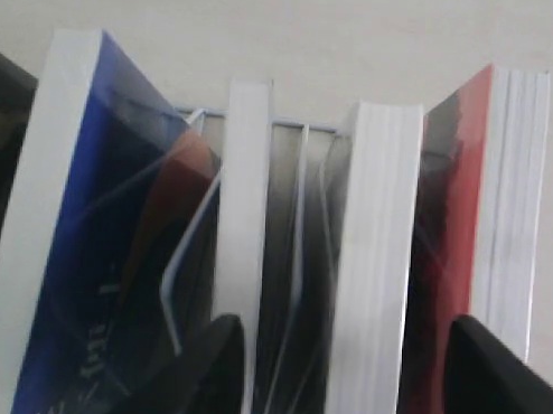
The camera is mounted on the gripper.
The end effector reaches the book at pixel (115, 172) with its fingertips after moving 6.7 centimeters left, 2.5 centimeters up and 5.3 centimeters forward.
